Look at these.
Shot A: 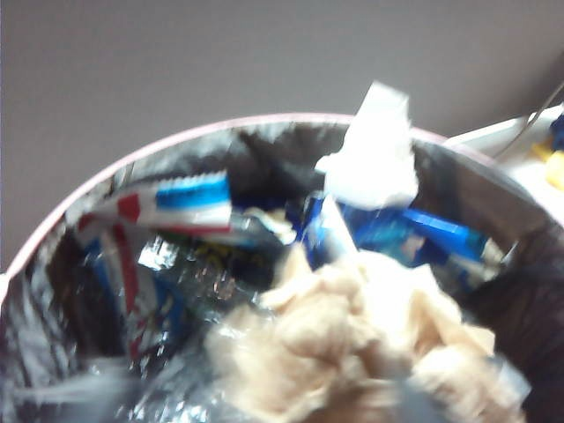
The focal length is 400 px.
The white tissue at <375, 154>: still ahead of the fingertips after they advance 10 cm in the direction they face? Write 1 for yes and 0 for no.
1
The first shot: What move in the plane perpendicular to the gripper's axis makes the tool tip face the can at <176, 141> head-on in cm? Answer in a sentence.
You'd go 5.7 cm left and 0.3 cm up.
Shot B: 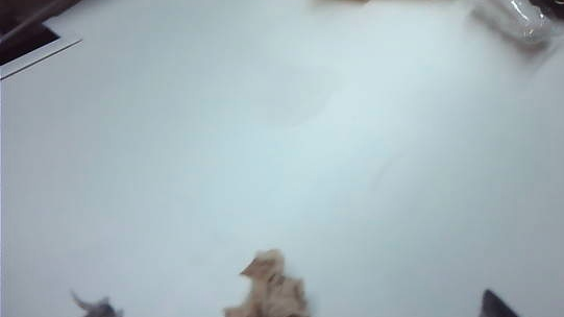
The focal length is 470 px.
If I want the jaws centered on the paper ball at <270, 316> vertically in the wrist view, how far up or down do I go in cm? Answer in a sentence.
I'd say 12.7 cm down.
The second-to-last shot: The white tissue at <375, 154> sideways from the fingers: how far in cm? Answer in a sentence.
My estimate is 5.8 cm right.
